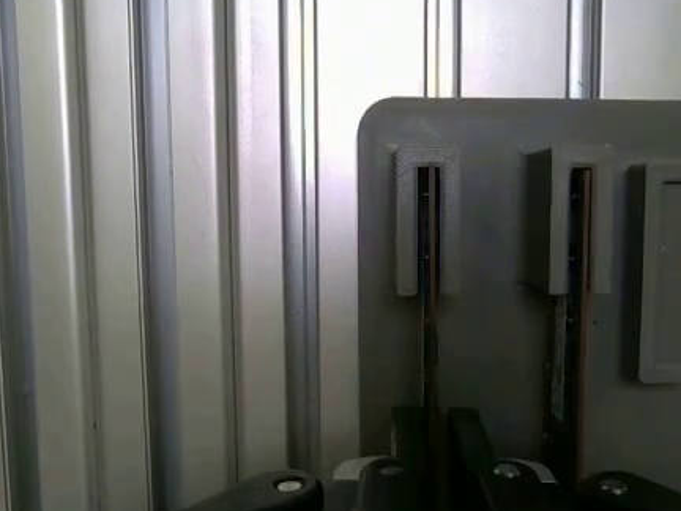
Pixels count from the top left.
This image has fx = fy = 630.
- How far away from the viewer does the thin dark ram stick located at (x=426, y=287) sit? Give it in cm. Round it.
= 16
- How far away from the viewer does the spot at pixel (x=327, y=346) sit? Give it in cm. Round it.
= 18
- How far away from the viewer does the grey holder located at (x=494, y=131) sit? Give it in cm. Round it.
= 16
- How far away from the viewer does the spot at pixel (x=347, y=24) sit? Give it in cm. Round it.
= 17
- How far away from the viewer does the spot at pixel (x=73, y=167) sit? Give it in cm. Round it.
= 18
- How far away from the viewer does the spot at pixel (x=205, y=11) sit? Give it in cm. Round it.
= 17
